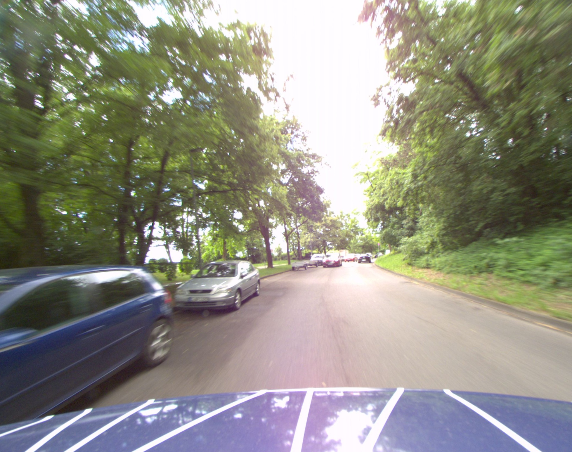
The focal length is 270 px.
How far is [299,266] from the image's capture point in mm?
26142

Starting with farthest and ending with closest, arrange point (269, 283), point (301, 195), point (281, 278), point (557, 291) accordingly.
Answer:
1. point (301, 195)
2. point (281, 278)
3. point (269, 283)
4. point (557, 291)

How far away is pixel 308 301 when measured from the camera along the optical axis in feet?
29.8

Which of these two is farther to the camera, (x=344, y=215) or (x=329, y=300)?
(x=344, y=215)

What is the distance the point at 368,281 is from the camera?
13790mm

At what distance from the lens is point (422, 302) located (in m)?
7.76

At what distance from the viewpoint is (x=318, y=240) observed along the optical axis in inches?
1981

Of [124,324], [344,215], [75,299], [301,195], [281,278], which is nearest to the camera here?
[75,299]

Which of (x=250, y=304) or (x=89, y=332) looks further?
(x=250, y=304)

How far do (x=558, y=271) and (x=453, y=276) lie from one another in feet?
14.7

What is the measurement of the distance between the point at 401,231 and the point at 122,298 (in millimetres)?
27289

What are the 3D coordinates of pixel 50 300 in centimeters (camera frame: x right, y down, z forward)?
(-225, 73, 274)

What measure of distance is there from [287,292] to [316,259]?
25.3 m

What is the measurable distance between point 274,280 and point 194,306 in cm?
1067

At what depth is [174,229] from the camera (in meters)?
16.9

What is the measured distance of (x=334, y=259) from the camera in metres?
29.7

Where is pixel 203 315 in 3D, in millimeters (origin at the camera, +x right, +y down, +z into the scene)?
(-2318, 2585, 7653)

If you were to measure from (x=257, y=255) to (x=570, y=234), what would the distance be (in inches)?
2071

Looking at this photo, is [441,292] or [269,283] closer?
[441,292]

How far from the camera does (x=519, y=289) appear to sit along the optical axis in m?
6.51

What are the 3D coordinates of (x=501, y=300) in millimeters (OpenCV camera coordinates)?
(5604, 1912, 6208)

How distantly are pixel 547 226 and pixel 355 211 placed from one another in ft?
101

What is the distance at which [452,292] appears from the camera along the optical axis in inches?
318
